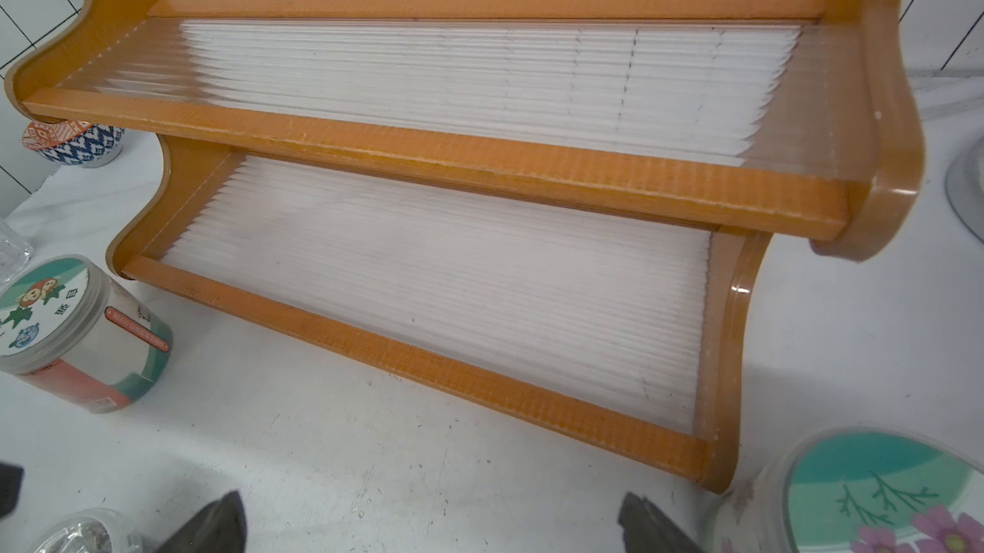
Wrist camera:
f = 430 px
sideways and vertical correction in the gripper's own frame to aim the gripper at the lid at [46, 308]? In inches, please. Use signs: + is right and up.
(-10.3, -2.4)
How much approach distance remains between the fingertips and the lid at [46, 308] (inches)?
7.4
